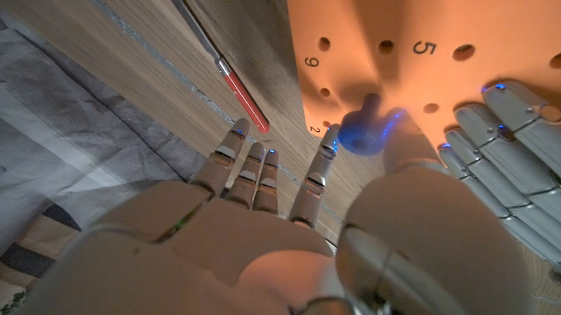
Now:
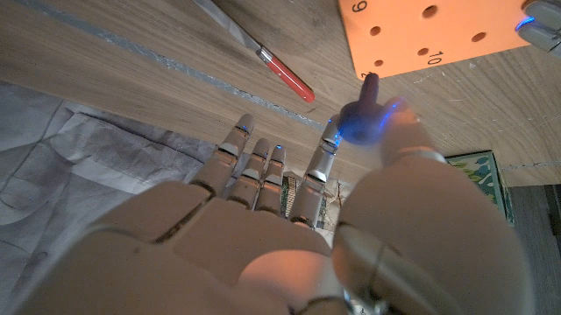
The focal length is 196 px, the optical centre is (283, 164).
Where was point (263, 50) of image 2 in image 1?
[222, 61]
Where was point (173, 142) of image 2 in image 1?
[122, 110]
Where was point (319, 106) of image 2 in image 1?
[274, 140]
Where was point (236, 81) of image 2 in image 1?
[194, 79]
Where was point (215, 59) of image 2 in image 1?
[174, 46]
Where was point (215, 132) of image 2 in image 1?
[169, 118]
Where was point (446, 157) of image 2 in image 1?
hidden
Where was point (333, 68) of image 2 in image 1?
[289, 111]
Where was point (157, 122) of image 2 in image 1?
[109, 81]
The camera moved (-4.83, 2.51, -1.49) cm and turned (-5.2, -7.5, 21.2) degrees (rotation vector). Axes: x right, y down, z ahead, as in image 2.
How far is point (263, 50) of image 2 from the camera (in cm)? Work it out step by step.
Match in image 1: (222, 61)
Lens distortion: small, but non-square pixels can throw off triangulation
Depth ≈ 21.0 cm
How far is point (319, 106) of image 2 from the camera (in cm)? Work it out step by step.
Match in image 1: (274, 140)
Lens distortion: small
Corrected for the turn = (274, 140) rotated by (5.2, 7.5, -21.2) degrees = (288, 122)
Shift in x = 288 - 319 = -31 px
Pixels from centre = 288 - 283 = 5 px
Depth = (focal length * move right - pixels from centre * move ahead) / shift = (196 * (-4.83) - 5 * (-1.49)) / (-31) = (-946.68 - (-7.45)) / (-31) = -939.23 / (-31) = 30.3 cm
